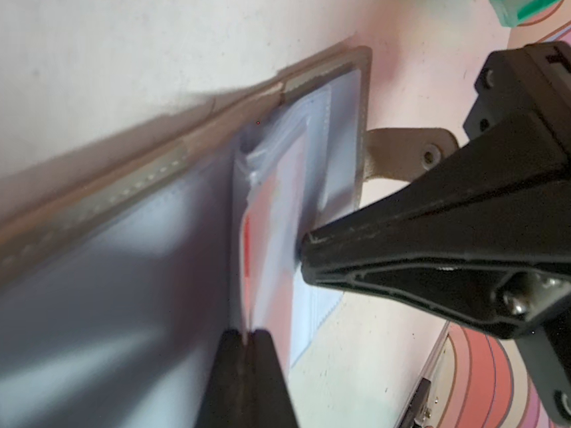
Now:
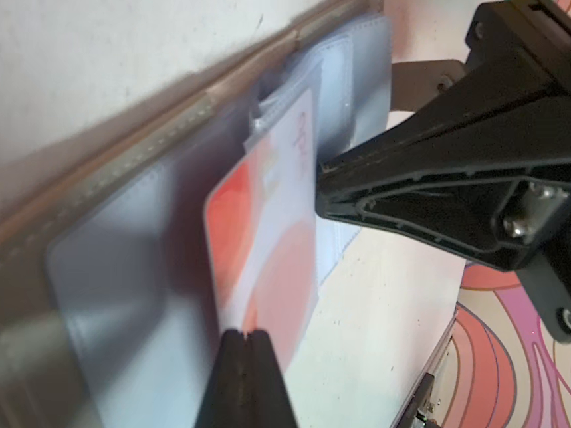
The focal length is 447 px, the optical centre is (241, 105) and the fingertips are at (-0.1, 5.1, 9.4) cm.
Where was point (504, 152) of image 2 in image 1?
[508, 243]
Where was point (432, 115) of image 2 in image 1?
[431, 188]
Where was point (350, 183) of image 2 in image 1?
[339, 258]
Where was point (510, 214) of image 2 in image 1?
[511, 289]
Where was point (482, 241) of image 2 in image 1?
[480, 312]
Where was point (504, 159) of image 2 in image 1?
[507, 251]
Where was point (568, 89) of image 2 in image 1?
out of view
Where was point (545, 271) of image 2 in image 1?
[545, 348]
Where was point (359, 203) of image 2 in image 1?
[349, 274]
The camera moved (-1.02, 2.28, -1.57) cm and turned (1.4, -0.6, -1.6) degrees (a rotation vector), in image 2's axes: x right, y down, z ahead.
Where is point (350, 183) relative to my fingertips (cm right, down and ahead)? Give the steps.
In image 1: (339, 258)
Lens distortion: small
Corrected for the turn = (339, 258) rotated by (-1.4, 0.6, 1.6) degrees = (340, 273)
Disparity in y = 273 - 183 = 90 px
Pixels from centre = 273 - 105 = 168 px
Depth = (focal length · move down - pixels from centre · move ahead) / disparity = (447 · 2.28 - 168 · (-1.57)) / 90 = (1019.16 - (-263.76)) / 90 = 1282.92 / 90 = 14.3 cm
Right of the camera ≈ 3.5 cm
Down from the camera ≈ 2.3 cm
From the fingertips = (right, down, depth) - fingertips = (3.5, 2.3, 14.3) - (-0.1, 5.1, 9.4) = (3.6, -2.8, 4.9) cm
Between the fingers? no
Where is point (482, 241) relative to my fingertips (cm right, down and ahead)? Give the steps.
In image 1: (480, 312)
Lens distortion: small
Corrected for the turn = (480, 312) rotated by (-1.4, 0.6, 1.6) degrees = (483, 333)
Disparity in y = 333 - 241 = 92 px
Pixels from centre = 333 - 105 = 228 px
Depth = (focal length · move down - pixels from centre · move ahead) / disparity = (447 · 2.28 - 228 · (-1.57)) / 92 = (1019.16 - (-357.96)) / 92 = 1377.12 / 92 = 15.0 cm
Right of the camera ≈ 8.1 cm
Down from the camera ≈ 4.3 cm
From the fingertips = (right, down, depth) - fingertips = (8.1, 4.3, 15.0) - (-0.1, 5.1, 9.4) = (8.2, -0.8, 5.6) cm
Between the fingers? no
